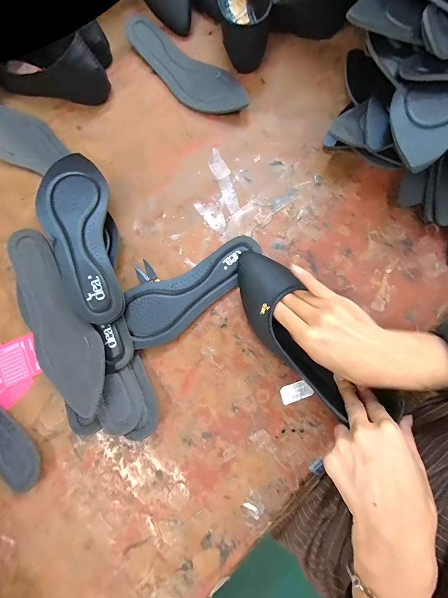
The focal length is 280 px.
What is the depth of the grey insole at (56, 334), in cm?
34.0
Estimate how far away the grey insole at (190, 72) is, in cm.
43.4
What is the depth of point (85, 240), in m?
0.346
